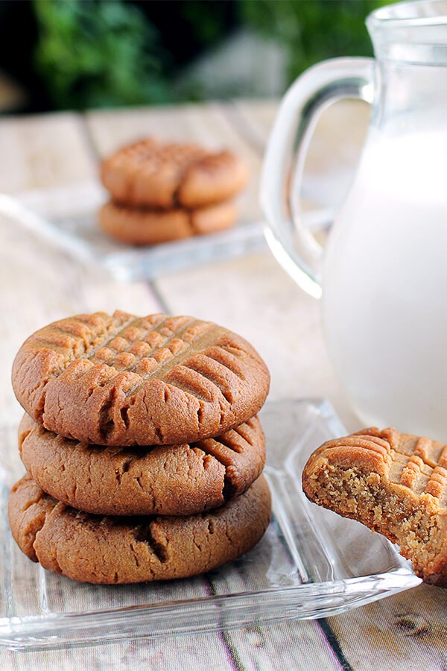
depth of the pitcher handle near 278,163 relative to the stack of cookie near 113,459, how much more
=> 106 millimeters
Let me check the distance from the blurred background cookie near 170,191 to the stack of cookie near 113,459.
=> 262 millimeters
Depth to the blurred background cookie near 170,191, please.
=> 568 millimeters
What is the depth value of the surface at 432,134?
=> 368 millimeters
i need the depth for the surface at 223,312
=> 510 millimeters
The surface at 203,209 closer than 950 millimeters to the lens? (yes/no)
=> yes
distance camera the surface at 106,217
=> 585 millimeters
